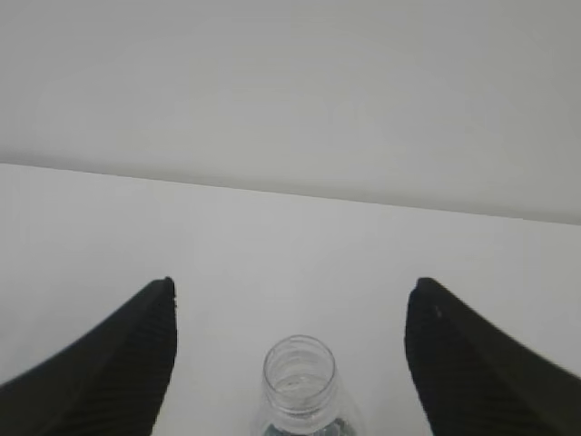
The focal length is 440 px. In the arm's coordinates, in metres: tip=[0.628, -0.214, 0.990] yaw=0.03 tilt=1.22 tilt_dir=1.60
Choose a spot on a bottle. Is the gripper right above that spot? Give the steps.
Bottle: pixel (305, 401)
Going straight down, the gripper lands at: (288, 406)
Error right in the image ≈ 0.007 m
Error up in the image ≈ 0.002 m
Image right, in the arm's axes = (cos(yaw), sin(yaw)) = (cos(0.03), sin(0.03)) = (1.000, 0.030)
Image up, in the arm's axes = (-sin(yaw), cos(yaw)) = (-0.030, 1.000)
Move = error right × image right + error up × image up = 0.007 × (1.000, 0.030) + 0.002 × (-0.030, 1.000) = (0.007, 0.002) m
New position = tip + move = (0.628, -0.214) + (0.007, 0.002) = (0.635, -0.212) m
Distance to move = √(0.007² + 0.002²) = 0.007 m
Lined up (within 0.02 m)? 0.007 < 0.02, so yes
